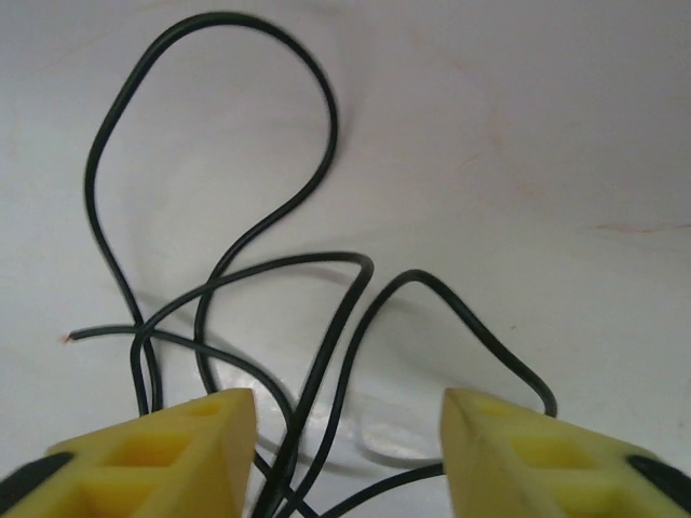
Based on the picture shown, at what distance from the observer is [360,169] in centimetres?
13.6

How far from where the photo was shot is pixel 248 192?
144 mm

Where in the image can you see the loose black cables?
(269, 271)

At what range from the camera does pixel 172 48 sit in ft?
0.487

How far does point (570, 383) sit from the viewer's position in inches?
4.90

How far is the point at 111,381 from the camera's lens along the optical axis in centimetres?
15.9

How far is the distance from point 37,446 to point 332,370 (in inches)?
5.03

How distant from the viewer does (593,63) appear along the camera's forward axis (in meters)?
0.120

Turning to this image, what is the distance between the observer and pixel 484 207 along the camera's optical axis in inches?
5.03

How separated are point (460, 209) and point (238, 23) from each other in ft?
0.316

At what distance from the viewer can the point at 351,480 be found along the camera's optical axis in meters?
0.140

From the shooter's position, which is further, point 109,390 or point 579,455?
point 109,390

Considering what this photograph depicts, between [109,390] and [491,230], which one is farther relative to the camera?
[109,390]

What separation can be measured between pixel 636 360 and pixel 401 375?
6.8 centimetres

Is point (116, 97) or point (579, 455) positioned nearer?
point (579, 455)

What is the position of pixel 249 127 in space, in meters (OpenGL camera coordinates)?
(-0.032, 0.044, -0.143)

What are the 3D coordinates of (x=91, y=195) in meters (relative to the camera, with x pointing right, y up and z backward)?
(-0.094, 0.024, -0.157)

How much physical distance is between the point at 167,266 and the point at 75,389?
0.064 metres
